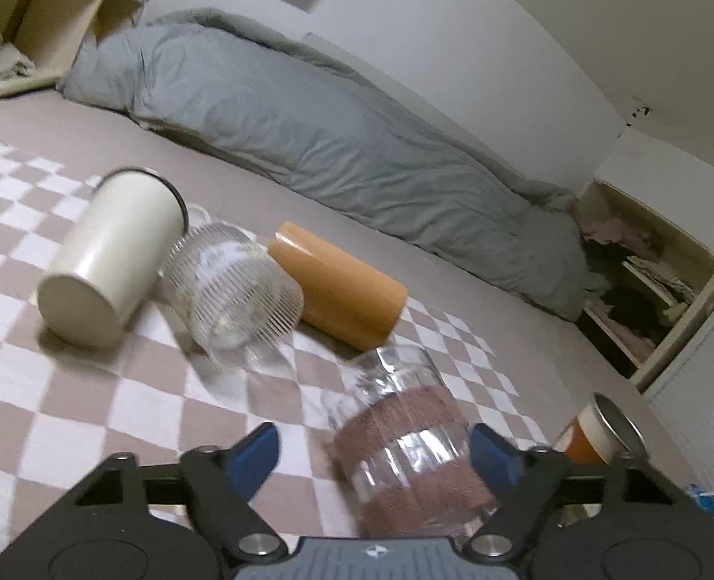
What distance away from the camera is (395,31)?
3.832 feet

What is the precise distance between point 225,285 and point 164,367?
0.215 feet

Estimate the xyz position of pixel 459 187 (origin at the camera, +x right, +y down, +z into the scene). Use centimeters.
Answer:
(33.0, -34.2, 123.4)

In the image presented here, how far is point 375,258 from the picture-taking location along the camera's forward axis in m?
0.874

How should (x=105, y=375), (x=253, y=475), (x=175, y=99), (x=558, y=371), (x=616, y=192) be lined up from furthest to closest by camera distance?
(x=616, y=192) → (x=558, y=371) → (x=175, y=99) → (x=105, y=375) → (x=253, y=475)

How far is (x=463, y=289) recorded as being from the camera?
40.41 inches

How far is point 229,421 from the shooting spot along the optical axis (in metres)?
0.217

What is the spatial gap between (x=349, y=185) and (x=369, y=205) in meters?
0.080

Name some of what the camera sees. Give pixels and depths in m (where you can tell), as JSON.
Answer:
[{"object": "ribbed glass", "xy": [234, 291]}, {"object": "clear mug", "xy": [408, 444]}, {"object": "checkered blanket", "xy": [87, 412], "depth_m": 0.163}, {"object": "orange cup", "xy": [337, 288], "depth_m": 0.319}, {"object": "brown sleeve", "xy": [580, 446], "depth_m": 0.272}, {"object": "grey duvet", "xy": [334, 133], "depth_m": 0.992}]

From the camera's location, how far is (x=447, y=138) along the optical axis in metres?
1.323

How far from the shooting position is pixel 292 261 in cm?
31.1

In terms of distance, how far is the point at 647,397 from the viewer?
1.118 m

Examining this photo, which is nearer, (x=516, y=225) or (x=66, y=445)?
(x=66, y=445)

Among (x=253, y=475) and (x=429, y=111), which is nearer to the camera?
(x=253, y=475)

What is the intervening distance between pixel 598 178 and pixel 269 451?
197.6 centimetres

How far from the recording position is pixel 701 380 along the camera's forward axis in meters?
0.950

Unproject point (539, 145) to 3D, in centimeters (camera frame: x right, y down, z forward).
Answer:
(76.8, -64.5, 149.3)

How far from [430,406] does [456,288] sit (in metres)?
0.841
